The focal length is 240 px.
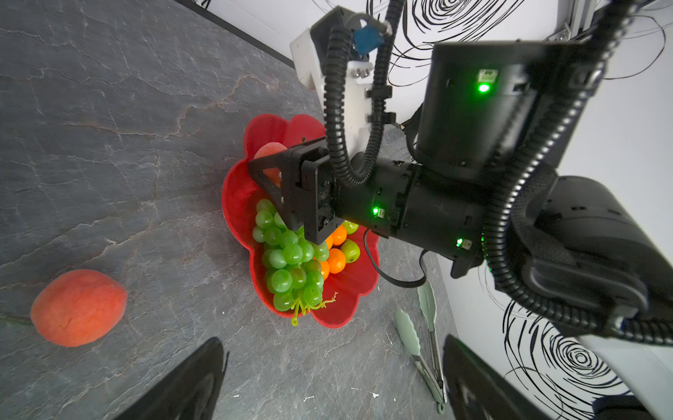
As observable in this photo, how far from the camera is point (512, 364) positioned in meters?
0.626

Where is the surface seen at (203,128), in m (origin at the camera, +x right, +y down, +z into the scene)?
(-0.147, -0.088, 0.263)

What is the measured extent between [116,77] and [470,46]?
286mm

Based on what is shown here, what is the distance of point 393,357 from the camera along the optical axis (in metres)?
0.414

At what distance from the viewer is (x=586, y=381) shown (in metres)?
0.538

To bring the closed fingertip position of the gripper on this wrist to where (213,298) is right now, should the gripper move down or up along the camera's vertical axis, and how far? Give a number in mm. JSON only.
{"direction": "down", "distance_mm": 27}

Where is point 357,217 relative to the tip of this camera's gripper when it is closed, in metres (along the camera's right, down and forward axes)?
(0.019, -0.047, 0.091)

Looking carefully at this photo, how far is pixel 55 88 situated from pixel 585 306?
1.211 ft

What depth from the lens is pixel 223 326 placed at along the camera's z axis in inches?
8.97

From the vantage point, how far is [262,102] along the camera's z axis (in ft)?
1.112

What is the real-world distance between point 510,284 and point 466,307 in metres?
0.671

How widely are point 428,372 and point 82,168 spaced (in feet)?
1.836

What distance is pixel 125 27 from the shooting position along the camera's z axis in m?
0.231

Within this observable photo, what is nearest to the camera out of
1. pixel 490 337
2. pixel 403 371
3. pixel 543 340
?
pixel 403 371

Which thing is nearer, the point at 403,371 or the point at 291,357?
the point at 291,357

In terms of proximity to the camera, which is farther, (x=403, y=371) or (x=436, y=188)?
(x=403, y=371)

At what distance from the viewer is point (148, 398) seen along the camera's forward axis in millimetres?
63

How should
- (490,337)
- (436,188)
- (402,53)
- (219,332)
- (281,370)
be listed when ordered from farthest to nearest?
(490,337)
(402,53)
(281,370)
(219,332)
(436,188)

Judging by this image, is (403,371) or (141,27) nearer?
(141,27)

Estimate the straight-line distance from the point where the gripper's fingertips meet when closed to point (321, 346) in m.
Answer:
0.240

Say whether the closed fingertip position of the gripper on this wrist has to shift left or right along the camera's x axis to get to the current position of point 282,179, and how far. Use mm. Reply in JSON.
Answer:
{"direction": "left", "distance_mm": 40}

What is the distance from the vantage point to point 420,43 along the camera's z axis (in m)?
0.492

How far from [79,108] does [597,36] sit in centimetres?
32.3

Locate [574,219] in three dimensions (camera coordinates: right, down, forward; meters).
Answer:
(0.129, 0.003, 0.126)

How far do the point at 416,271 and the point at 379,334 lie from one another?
21.1cm

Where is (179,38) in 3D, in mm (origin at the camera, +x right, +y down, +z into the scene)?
(-177, -187, 270)

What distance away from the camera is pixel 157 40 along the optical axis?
25.1 centimetres
